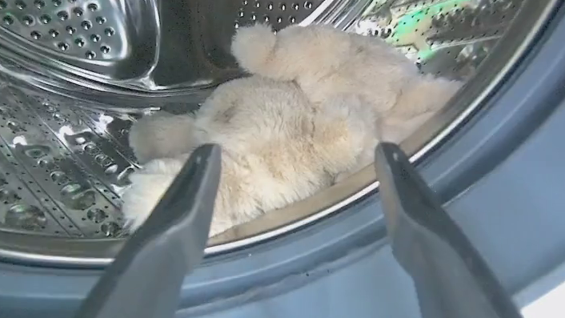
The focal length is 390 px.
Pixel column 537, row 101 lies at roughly 7.4 inches from the camera.
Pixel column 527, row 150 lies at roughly 7.4 inches from the camera.
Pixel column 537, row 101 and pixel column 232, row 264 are 7.2 inches apart.
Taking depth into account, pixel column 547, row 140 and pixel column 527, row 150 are 0.4 inches apart.
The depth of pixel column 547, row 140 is 7.0 inches.
